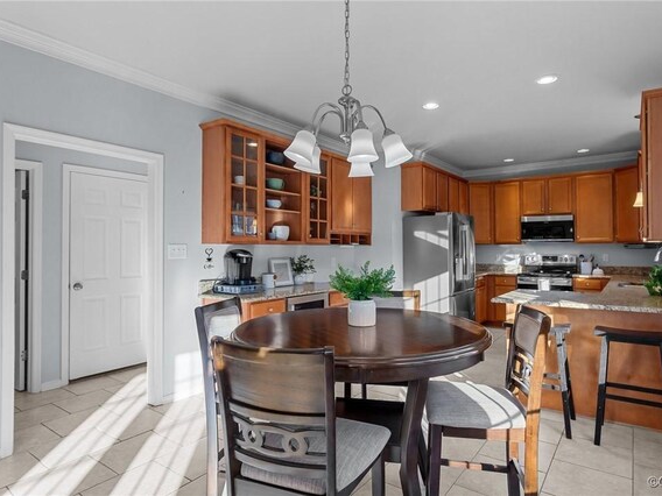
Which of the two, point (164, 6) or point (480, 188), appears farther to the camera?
point (480, 188)

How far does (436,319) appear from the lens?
2170 mm

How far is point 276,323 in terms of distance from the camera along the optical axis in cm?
212

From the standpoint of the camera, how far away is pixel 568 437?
2590 mm

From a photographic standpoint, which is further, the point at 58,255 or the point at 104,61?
the point at 58,255

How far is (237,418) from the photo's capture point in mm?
1281

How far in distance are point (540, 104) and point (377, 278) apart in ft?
9.50

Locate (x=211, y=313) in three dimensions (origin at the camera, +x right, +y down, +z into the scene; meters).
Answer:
(-0.57, 0.31, 1.99)

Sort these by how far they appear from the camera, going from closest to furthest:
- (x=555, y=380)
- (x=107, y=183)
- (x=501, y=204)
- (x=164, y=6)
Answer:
(x=164, y=6), (x=555, y=380), (x=107, y=183), (x=501, y=204)

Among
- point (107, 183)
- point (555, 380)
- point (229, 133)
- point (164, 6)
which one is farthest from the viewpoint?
point (107, 183)

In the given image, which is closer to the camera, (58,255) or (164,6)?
(164,6)

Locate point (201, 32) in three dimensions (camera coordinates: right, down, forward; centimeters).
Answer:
(-80, -134, 259)

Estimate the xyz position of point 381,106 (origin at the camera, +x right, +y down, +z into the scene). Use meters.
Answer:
(0.48, -1.32, 3.83)

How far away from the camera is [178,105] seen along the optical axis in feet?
11.5

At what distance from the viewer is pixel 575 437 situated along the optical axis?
8.57ft

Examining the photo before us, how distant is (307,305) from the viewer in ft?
12.8

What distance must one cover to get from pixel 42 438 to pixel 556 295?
12.9 feet

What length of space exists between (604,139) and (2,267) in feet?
19.6

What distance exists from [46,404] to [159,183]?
6.52 feet

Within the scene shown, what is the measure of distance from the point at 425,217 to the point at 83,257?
393 cm

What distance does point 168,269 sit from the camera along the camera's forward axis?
11.1 ft

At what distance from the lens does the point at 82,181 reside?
13.2ft

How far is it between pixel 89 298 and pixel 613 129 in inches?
229
